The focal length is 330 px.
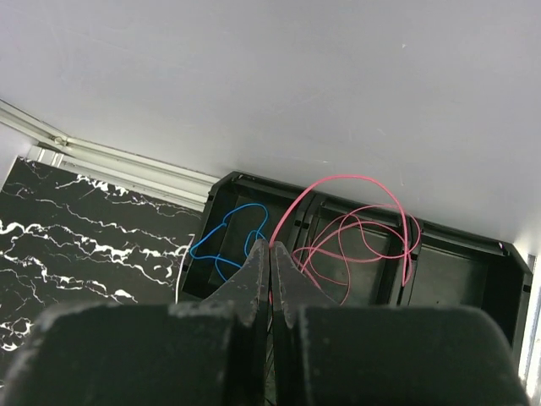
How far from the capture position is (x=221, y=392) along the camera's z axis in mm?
34

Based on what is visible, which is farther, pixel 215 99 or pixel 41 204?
pixel 41 204

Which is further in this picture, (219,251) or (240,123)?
(219,251)

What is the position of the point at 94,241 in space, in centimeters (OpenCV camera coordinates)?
(-27.7, 5.4, 50.6)

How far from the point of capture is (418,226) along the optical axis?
39.4 centimetres

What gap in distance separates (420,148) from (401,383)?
236 millimetres

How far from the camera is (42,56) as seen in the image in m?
0.281

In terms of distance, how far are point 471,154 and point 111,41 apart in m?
0.258

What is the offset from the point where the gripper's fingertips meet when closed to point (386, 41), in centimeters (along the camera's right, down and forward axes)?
(5.5, -9.7, 0.5)

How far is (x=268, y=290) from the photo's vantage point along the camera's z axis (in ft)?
0.310

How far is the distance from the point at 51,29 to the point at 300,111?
0.606 feet

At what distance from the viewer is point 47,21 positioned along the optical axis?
0.729 feet

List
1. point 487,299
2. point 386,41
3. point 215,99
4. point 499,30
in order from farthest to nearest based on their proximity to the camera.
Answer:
point 487,299, point 215,99, point 386,41, point 499,30

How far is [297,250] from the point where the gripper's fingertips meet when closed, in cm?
23.0

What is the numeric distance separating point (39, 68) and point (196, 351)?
0.381m

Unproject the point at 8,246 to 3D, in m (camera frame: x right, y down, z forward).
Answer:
(-0.430, 0.065, 0.529)

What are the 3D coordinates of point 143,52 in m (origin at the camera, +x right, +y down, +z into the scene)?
(-0.090, -0.106, 0.226)

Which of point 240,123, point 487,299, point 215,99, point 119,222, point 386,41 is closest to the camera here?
point 386,41

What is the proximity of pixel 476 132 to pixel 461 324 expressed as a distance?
0.205 meters

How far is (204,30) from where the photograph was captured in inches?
7.21

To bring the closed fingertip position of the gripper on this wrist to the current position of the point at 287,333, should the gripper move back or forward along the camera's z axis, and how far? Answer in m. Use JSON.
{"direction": "back", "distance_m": 0.106}

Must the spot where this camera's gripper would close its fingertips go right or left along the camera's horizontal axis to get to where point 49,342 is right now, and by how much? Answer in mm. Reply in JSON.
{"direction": "left", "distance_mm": 20}

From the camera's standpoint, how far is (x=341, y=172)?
338mm

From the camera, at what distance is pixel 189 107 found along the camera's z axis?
292 mm

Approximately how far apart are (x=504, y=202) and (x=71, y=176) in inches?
23.23

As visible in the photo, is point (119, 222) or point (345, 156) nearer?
point (345, 156)

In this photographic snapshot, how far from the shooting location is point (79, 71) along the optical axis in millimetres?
287
